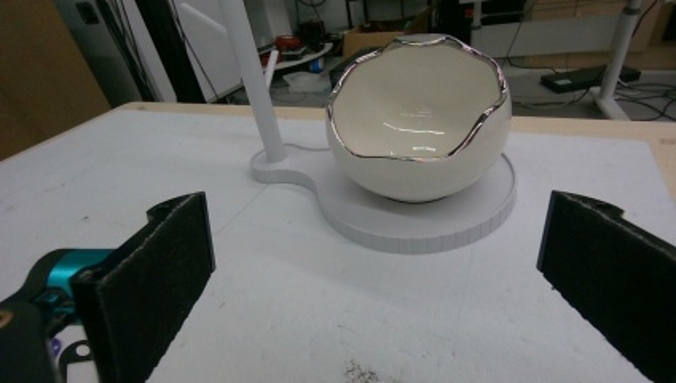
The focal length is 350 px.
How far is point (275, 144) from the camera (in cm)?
34.8
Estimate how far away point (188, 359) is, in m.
0.206
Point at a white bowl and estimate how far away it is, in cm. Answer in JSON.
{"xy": [418, 109], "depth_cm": 30.3}
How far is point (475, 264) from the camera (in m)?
0.230
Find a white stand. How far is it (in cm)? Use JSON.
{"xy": [388, 225], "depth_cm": 25.4}
